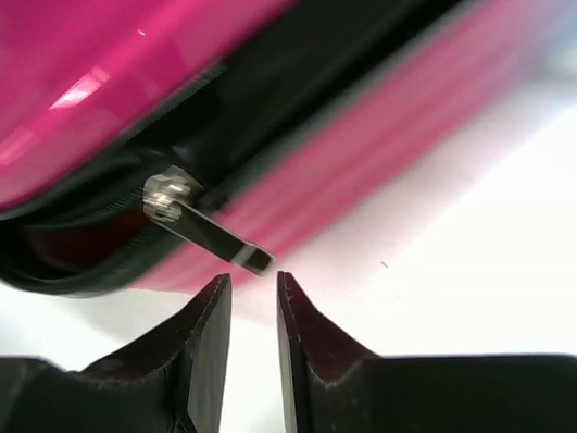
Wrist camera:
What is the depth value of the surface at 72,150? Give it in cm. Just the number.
12.2

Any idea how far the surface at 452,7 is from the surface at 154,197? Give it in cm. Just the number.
11.2

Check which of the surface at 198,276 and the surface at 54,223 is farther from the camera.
surface at 198,276

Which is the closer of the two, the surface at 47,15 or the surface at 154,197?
surface at 47,15

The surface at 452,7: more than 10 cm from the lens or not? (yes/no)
Yes

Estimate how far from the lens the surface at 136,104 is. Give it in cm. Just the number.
11.9

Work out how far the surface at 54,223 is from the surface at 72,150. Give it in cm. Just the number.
3.8

